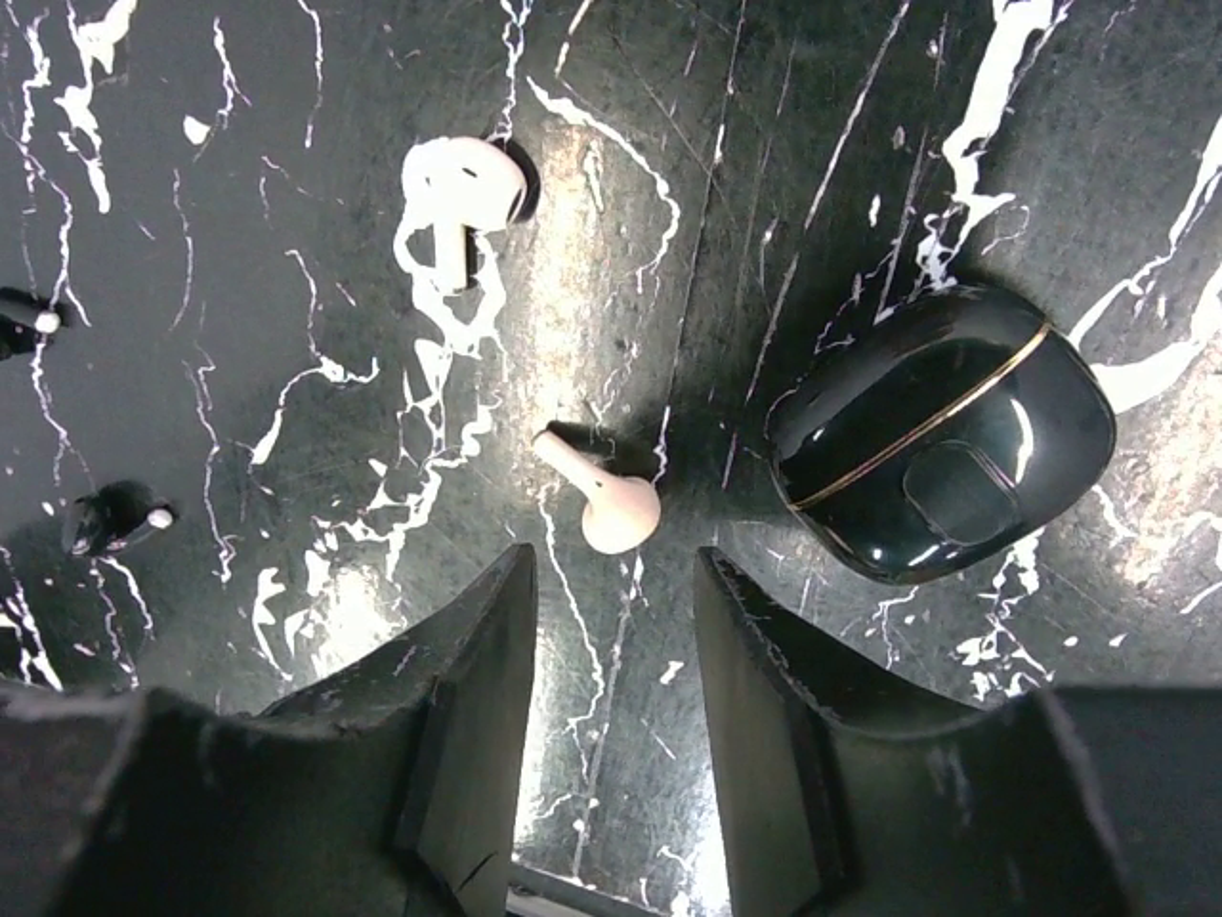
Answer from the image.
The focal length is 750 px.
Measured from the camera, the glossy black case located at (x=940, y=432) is 5 in away.
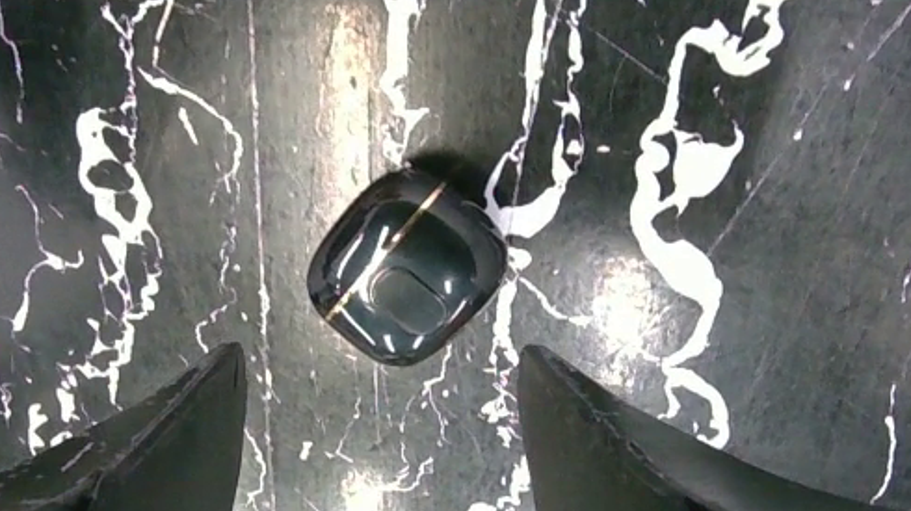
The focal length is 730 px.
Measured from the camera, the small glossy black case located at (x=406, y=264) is 7 in away.
